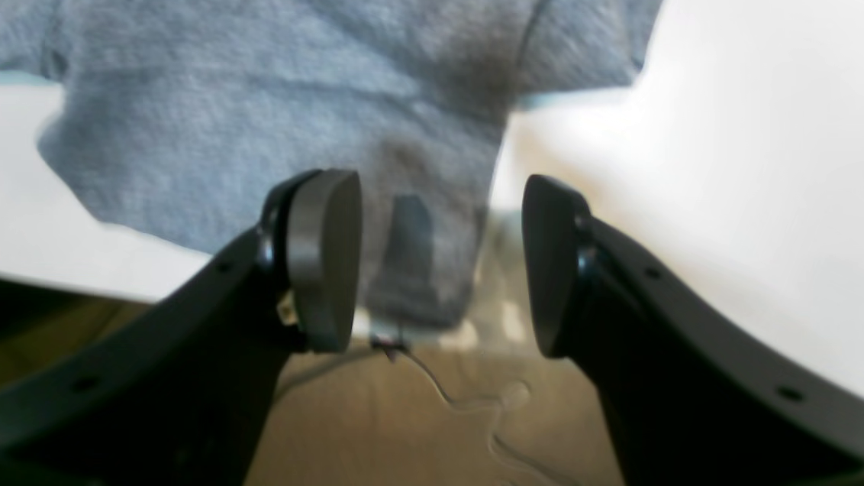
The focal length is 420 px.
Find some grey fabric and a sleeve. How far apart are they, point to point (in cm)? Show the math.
Grey fabric: at (247, 73), depth ≈ 17.7 cm
Sleeve: at (590, 27), depth ≈ 14.7 cm
Gap across the image ≈ 13.4 cm
Depth gap = 17.7 - 14.7 = 3.0 cm
Straight-line distance = √(gap across the image² + depth gap²) = √(13.4² + 3.0²) = 13.7 cm
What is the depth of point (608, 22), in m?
0.145
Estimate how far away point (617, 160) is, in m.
0.162
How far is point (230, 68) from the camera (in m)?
0.177
